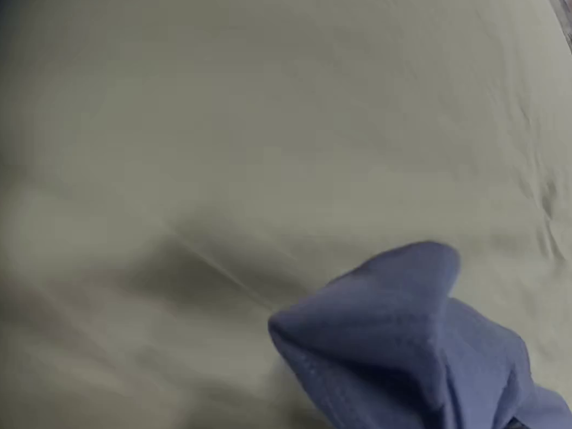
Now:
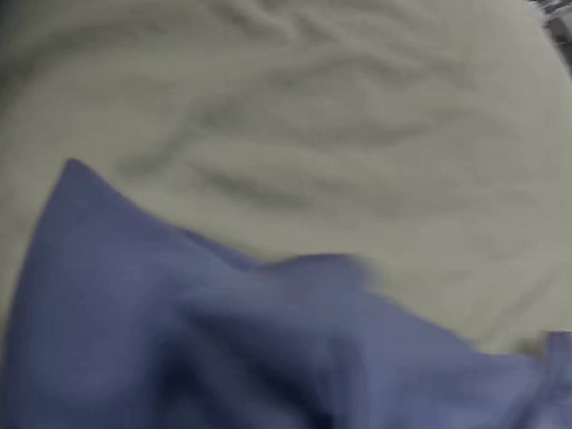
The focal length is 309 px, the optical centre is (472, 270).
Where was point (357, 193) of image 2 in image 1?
[556, 350]
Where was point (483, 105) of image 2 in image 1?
out of view
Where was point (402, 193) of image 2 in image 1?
[563, 348]
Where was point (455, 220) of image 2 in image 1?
out of view
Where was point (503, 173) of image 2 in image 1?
out of view
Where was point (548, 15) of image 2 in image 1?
out of view
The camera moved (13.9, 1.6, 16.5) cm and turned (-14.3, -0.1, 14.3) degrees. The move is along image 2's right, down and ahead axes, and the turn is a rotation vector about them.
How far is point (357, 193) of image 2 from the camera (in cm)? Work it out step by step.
Match in image 1: (556, 350)
Lens distortion: too large to triangulate
Depth ≈ 12.7 cm
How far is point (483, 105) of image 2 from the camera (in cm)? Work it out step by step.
Match in image 1: out of view, so can't triangulate
Depth ≈ 24.6 cm
